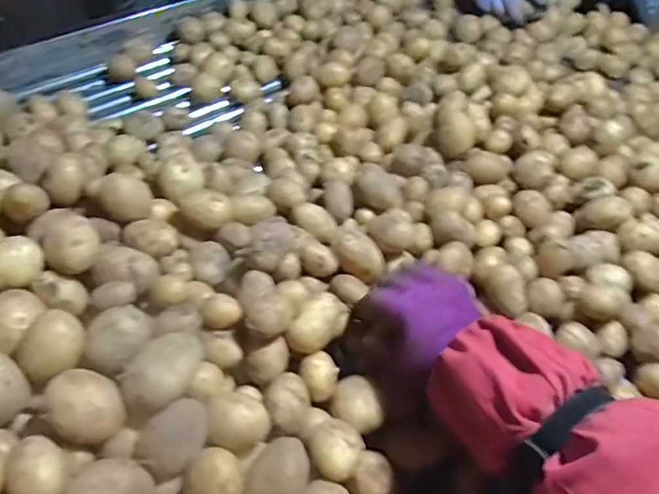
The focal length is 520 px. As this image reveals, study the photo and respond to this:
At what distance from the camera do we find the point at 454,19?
97.2 cm

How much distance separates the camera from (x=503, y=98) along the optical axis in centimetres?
73.6

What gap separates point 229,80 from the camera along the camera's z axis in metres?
0.82

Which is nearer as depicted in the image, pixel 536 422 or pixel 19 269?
pixel 536 422

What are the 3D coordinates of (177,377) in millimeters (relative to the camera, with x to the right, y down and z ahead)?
(-121, 103, 414)

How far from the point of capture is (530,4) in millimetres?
939

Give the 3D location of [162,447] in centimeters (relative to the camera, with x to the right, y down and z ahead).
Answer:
(-12.8, 15.3, 39.9)

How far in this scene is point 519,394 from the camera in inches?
14.19

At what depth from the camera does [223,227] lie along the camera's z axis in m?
0.56

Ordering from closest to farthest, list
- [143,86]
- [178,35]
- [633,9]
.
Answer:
[143,86] → [178,35] → [633,9]

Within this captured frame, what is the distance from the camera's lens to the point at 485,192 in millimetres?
698

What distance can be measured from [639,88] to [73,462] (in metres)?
0.96

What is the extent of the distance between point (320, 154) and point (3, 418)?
0.47 meters

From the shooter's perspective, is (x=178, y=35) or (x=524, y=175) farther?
(x=178, y=35)

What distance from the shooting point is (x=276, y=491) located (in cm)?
40.4

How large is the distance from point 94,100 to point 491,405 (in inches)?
29.25

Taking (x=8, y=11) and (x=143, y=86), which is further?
(x=8, y=11)

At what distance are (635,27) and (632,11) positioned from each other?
55 mm

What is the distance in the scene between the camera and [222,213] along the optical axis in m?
0.56

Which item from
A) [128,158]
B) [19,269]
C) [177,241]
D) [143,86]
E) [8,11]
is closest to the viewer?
[19,269]

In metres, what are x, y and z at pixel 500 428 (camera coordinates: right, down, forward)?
(0.120, 0.126, 0.364)

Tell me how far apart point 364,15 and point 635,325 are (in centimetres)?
69.8

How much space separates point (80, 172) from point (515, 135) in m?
0.54
